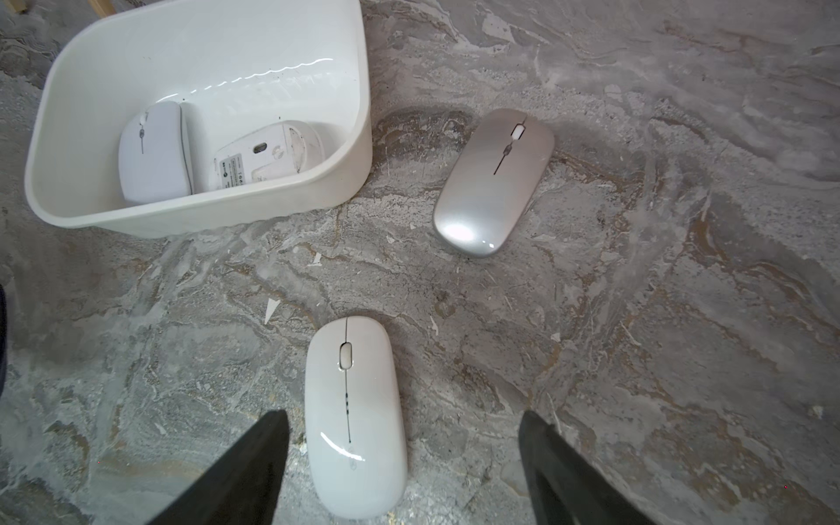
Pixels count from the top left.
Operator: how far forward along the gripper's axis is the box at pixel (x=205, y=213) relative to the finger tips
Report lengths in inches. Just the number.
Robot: 5.2
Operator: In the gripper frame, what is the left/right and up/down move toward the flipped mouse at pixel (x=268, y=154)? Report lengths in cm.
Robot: left 10.2 and up 5.5
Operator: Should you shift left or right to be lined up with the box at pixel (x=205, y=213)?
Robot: left
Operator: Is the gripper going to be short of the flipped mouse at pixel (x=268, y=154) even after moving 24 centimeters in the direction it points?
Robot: No
